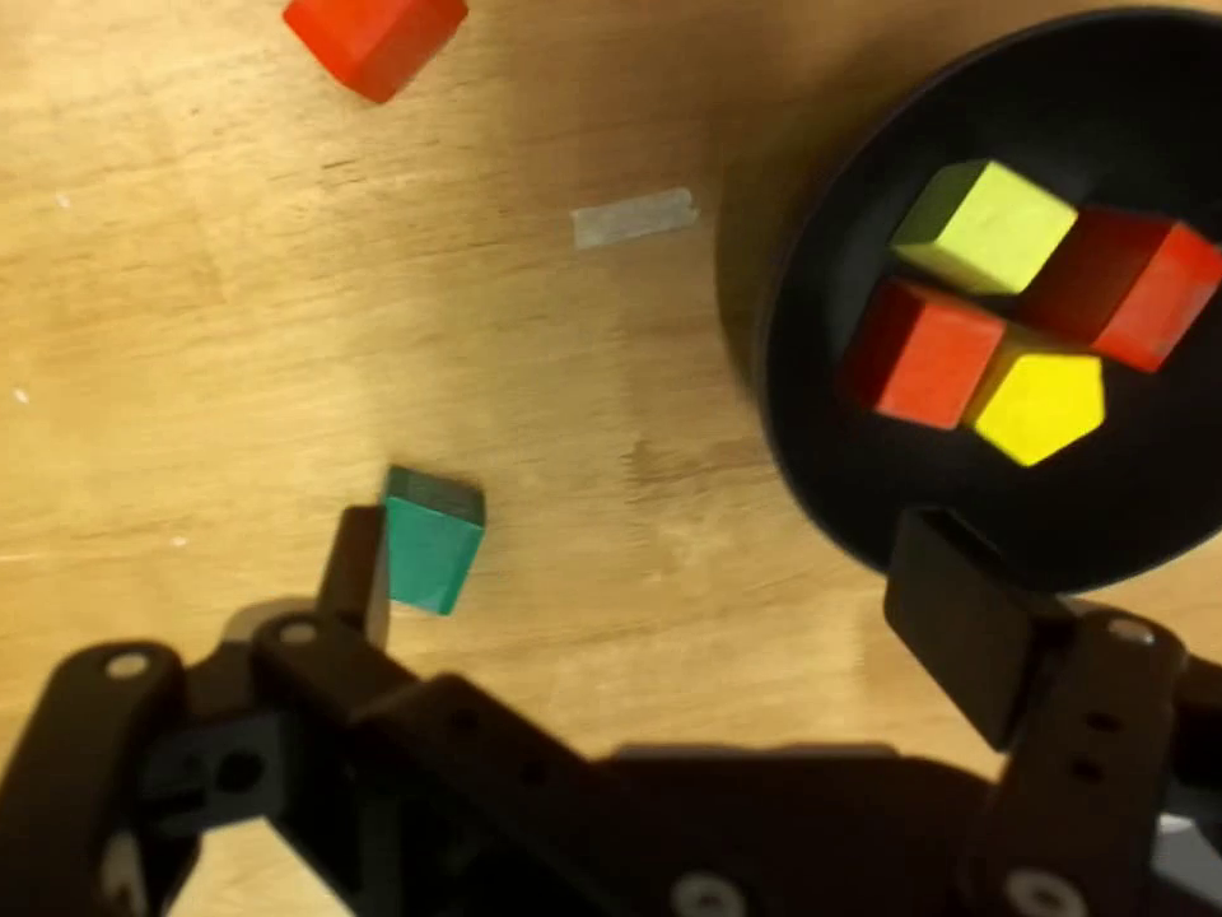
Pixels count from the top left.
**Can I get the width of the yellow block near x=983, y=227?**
42 millimetres

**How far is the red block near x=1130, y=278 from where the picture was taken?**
276 millimetres

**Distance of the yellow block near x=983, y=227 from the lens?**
281 millimetres

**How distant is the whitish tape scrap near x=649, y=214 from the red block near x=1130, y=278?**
143 millimetres

